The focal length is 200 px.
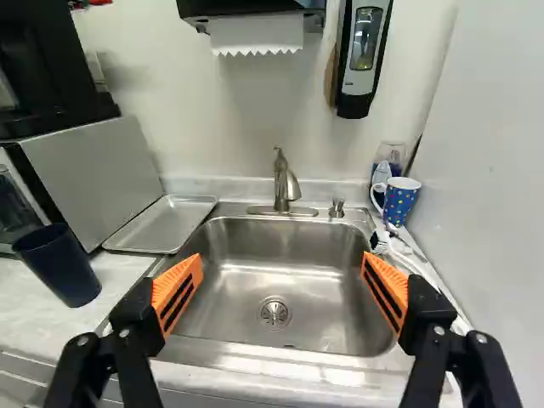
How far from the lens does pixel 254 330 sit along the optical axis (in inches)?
23.50

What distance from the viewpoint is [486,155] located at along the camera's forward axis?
371mm

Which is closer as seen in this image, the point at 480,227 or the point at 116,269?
the point at 480,227

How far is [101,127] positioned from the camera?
0.541 meters

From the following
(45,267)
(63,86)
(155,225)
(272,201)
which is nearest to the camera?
(45,267)

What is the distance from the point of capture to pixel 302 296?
681 millimetres

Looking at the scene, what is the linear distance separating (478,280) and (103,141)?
93.0 cm

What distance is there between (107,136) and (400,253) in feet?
2.788

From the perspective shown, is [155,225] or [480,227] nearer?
[480,227]

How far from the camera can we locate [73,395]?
7.7 cm

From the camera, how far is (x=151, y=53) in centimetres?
61.4

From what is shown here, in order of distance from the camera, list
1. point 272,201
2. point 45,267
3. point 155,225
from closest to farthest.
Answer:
point 45,267, point 155,225, point 272,201

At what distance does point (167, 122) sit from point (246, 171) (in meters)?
0.321

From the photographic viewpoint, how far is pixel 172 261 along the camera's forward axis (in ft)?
1.779

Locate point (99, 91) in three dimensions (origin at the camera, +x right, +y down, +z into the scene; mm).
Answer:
(-522, -354, 577)

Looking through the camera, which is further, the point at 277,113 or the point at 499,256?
the point at 277,113

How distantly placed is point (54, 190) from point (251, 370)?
0.556m

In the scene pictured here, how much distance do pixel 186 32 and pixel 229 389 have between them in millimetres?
863

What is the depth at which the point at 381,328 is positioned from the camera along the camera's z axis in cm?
42.4

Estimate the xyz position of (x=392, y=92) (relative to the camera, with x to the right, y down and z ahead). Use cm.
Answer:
(33.7, -36.0, 60.0)

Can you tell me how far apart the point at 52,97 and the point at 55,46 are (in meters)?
0.117

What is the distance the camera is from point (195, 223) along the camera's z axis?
68.0 centimetres

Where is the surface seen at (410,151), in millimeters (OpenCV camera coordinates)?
(422, -196, 648)
